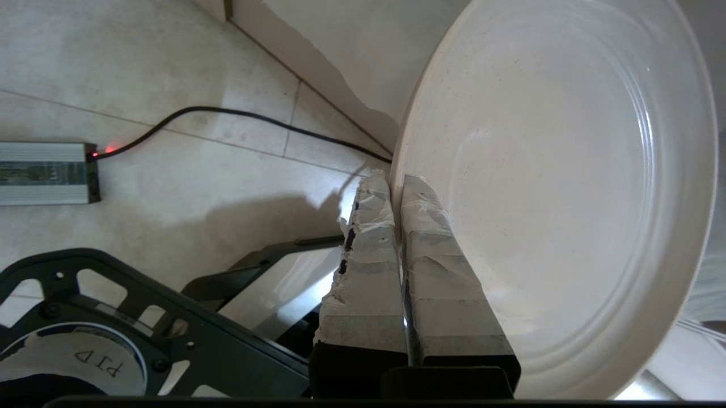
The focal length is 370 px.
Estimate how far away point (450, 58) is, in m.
0.14
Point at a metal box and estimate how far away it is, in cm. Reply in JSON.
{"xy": [45, 174], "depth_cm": 56.7}
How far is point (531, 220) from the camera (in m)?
0.17
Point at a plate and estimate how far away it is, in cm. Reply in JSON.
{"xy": [568, 198], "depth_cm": 18.0}
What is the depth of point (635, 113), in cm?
18.2
